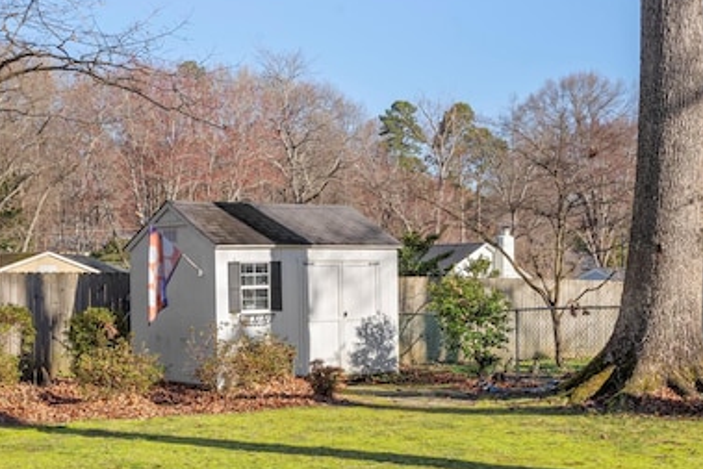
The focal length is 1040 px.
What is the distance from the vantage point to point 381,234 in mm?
19737

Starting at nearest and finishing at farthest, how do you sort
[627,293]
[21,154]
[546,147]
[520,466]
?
[520,466] < [627,293] < [546,147] < [21,154]

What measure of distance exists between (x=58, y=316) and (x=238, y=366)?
4.47 metres

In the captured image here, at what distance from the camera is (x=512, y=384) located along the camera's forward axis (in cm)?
1692

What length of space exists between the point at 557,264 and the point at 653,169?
619 centimetres

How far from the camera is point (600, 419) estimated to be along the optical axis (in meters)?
12.7

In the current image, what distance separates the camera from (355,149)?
51.7 m

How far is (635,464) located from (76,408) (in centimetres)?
779

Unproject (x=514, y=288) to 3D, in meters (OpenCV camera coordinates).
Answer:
(3.97, 1.32, 25.63)

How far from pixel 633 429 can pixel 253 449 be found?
435 centimetres

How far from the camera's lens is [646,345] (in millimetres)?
14231

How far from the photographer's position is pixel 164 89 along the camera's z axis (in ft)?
57.2

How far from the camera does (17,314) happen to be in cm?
1730

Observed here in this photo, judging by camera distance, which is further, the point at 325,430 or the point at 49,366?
the point at 49,366

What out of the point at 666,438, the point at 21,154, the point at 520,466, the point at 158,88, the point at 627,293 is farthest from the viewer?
the point at 21,154

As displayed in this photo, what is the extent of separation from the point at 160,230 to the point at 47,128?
29400 millimetres

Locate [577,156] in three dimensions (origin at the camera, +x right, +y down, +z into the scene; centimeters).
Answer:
(913, -315, 4271)

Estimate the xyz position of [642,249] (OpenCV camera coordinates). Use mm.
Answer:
(3999, 207, 14573)

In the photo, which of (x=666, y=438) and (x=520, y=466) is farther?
(x=666, y=438)

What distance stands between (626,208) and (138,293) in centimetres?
3543

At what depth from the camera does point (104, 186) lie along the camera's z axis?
48.3m

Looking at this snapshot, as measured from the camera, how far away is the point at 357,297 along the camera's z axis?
62.4 ft

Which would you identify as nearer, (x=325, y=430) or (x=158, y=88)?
(x=325, y=430)
